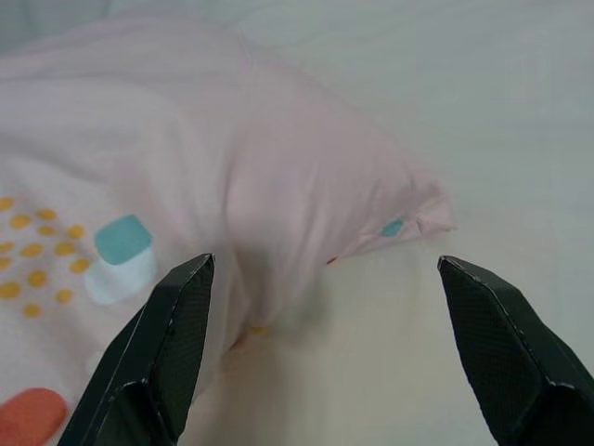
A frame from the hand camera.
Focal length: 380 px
Query: Is the spot at pixel (37, 319) further away from the camera than the spot at pixel (210, 91)?
Result: no
Query: Estimate the camera's range to the spot at pixel (293, 352). Report lengths in meters.
Result: 0.297
Query: What's the z-distance of the spot at pixel (132, 420) from the camera (meters)?
Result: 0.067
